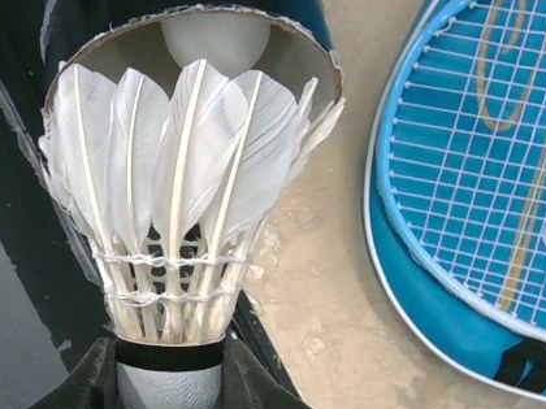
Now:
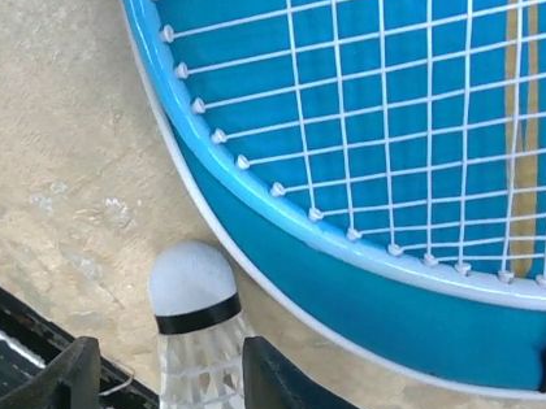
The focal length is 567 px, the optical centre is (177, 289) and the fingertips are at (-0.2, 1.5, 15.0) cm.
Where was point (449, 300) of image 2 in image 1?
[468, 309]
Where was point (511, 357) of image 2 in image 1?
[487, 352]
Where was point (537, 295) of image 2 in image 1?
[509, 319]
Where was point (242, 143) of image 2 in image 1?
[401, 198]
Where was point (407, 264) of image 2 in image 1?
[454, 282]
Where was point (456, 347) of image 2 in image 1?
[463, 338]
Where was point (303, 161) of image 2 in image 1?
[425, 217]
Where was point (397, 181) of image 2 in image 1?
[463, 242]
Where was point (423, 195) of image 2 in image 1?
[472, 253]
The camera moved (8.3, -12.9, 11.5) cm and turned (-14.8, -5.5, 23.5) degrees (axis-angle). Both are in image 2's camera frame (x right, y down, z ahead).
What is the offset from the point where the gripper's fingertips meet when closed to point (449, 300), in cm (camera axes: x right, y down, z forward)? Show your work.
Match in image 1: (468, 309)
Lens distortion: small
With the camera's turn undone = (468, 309) rotated by (14.8, 5.5, -23.5) degrees = (508, 16)
Shift in y = 16 - 300 = -284 px
Pixels from centre = 16 - 289 = -273 px
Depth = (focal length * move down - pixels from centre * move ahead) / shift = (567 * (-12.9) - (-273) * 11.5) / (-284) = (-7314.3 - (-3139.5)) / (-284) = -4174.8 / (-284) = 14.7 cm
Right of the camera = (x - centre x) * depth / focal length = (449 - 177) * 14.7 / 567 = 7.1 cm
Down from the camera = (y - centre y) * depth / focal length = (300 - 289) * 14.7 / 567 = 0.3 cm
Offset = (right, down, depth) - fingertips = (7.1, 0.3, 14.7) - (-0.2, 1.5, 15.0) = (7.3, -1.2, -0.3) cm
Is that point where the fingertips would close? no
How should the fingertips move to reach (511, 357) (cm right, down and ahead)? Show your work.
Match in image 1: (487, 352)
Lens distortion: small
With the camera's turn undone = (487, 352) rotated by (14.8, 5.5, -23.5) degrees = (541, 54)
Shift in y = 54 - 357 = -303 px
Pixels from centre = 54 - 289 = -235 px
Depth = (focal length * move down - pixels from centre * move ahead) / shift = (567 * (-12.9) - (-235) * 11.5) / (-303) = (-7314.3 - (-2702.5)) / (-303) = -4611.8 / (-303) = 15.2 cm
Right of the camera = (x - centre x) * depth / focal length = (511 - 177) * 15.2 / 567 = 9.0 cm
Down from the camera = (y - centre y) * depth / focal length = (357 - 289) * 15.2 / 567 = 1.8 cm
Offset = (right, down, depth) - fingertips = (9.0, 1.8, 15.2) - (-0.2, 1.5, 15.0) = (9.2, 0.3, 0.2) cm
Is that point where the fingertips would close? no
